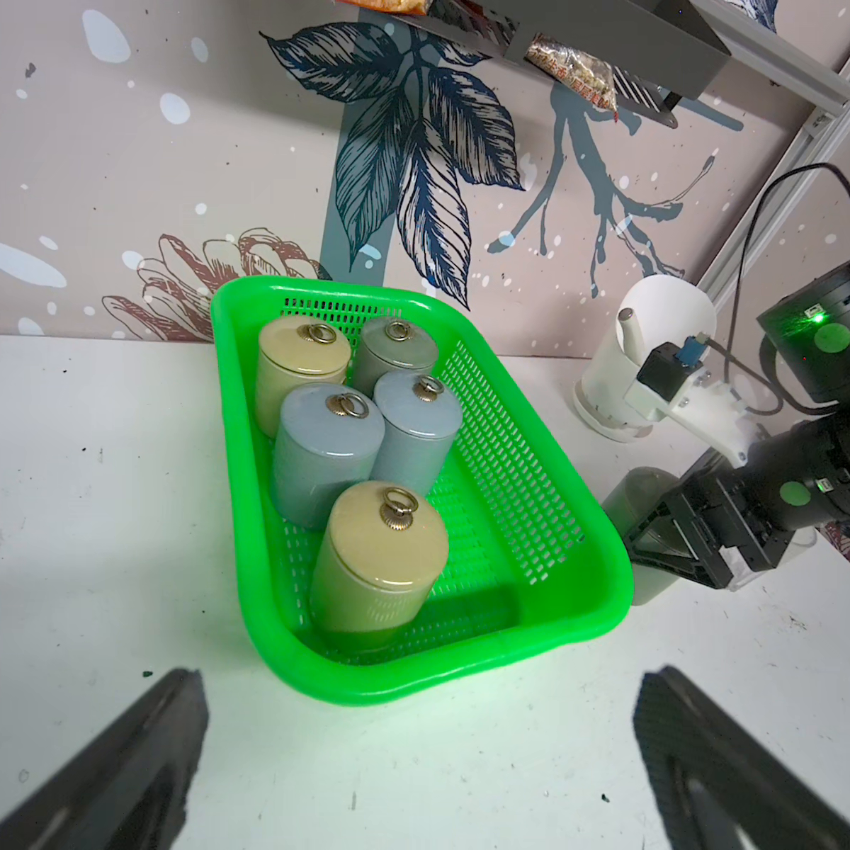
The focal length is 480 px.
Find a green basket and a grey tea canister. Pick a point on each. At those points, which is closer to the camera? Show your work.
Green basket: at (533, 586), depth ≈ 39.4 cm
Grey tea canister: at (330, 435), depth ≈ 34.5 cm
Compare the depths: 34.5 < 39.4
Closer to the camera: grey tea canister
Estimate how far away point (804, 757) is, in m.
0.385
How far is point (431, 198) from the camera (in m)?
0.576
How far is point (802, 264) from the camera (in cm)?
71.0
